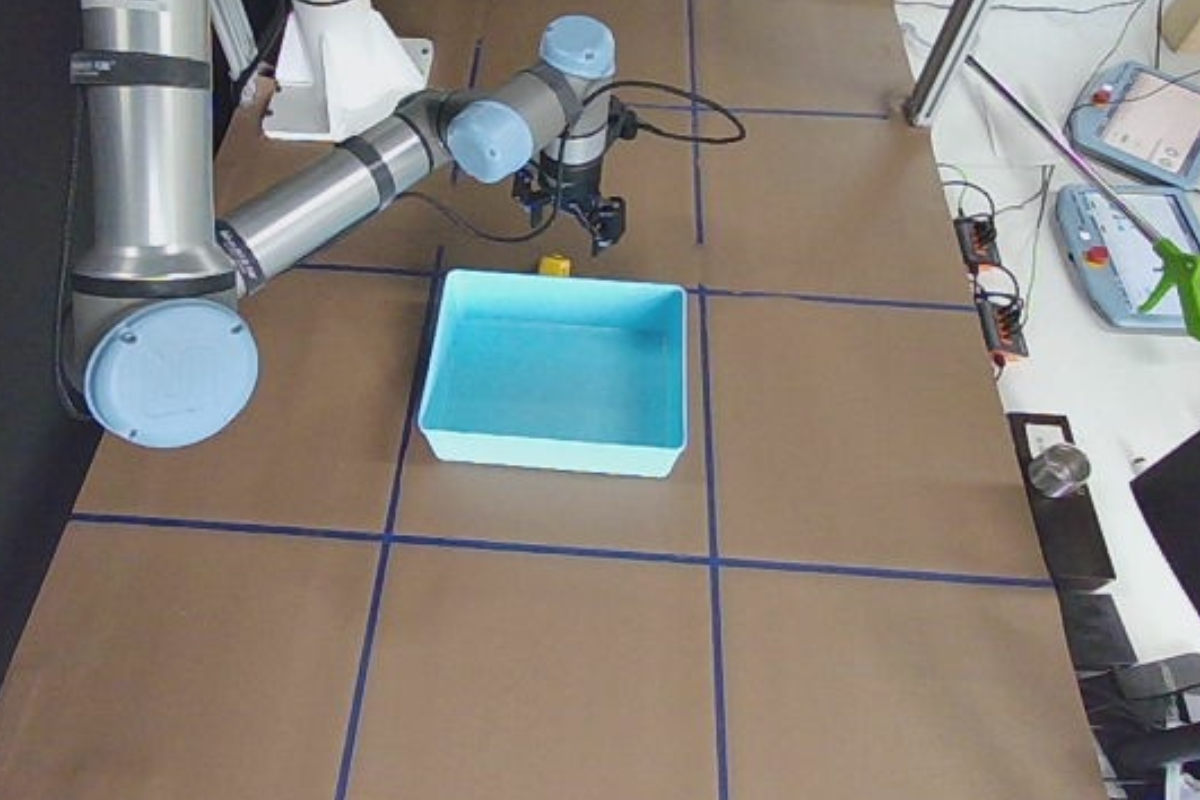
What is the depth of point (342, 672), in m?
0.937
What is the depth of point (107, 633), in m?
0.960
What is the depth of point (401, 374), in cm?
115.6
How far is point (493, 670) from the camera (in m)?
0.936
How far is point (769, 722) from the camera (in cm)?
90.7
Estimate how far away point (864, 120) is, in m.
1.449
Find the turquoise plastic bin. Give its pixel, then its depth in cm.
(568, 374), 115.3 cm
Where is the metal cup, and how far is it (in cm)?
(1058, 471), 108.3 cm
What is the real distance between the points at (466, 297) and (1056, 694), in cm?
84.5
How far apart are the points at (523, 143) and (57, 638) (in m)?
0.776
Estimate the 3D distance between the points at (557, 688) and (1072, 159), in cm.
129.0
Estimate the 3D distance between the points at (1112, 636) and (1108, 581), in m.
0.069
